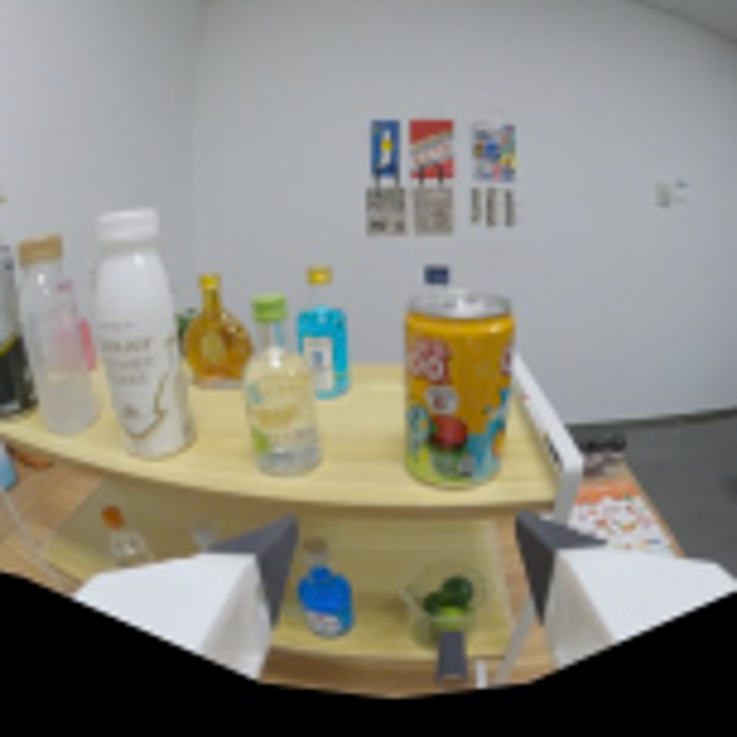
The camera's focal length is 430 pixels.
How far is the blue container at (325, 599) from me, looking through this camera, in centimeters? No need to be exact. 27 cm
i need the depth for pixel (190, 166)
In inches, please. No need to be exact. 73 in
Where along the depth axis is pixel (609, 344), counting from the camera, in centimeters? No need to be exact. 198 cm
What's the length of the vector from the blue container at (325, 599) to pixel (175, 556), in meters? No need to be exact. 0.19 m
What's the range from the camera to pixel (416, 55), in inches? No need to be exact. 62 in
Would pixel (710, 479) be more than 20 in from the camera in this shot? yes
